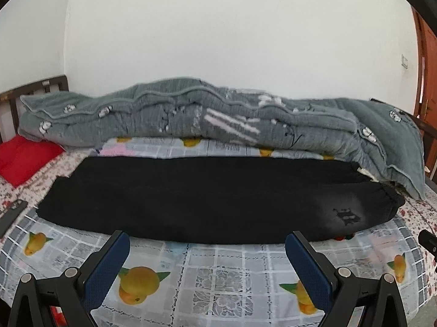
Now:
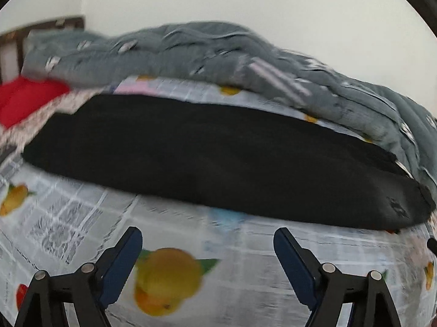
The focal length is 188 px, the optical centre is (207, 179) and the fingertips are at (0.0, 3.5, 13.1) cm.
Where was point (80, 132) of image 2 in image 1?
[78, 194]
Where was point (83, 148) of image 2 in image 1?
[82, 206]
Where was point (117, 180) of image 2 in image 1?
[109, 227]
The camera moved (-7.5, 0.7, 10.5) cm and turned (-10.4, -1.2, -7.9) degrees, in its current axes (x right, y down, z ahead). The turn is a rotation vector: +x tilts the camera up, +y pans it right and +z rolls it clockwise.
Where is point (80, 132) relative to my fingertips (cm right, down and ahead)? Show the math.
In image 1: (78, 194)
Lens distortion: too large to triangulate
Depth: about 24.2 cm
Right of the camera: about -20.2 cm
Down from the camera: about -7.5 cm
From the fingertips = (right, down, depth) - fingertips = (-20.2, -7.5, 24.2) - (0.0, 3.5, 13.1) = (-20.2, -11.0, 11.1) cm
Would closing now pinch that exact spot? no
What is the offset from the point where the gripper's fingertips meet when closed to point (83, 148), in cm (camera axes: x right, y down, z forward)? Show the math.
In image 1: (82, 206)
Lens distortion: too large to triangulate
Depth: about 22.7 cm
Right of the camera: about -18.2 cm
Down from the camera: about -4.6 cm
From the fingertips = (right, down, depth) - fingertips = (-18.2, -4.6, 22.7) - (0.0, 3.5, 13.1) = (-18.2, -8.1, 9.6) cm
Would closing now pinch that exact spot? no
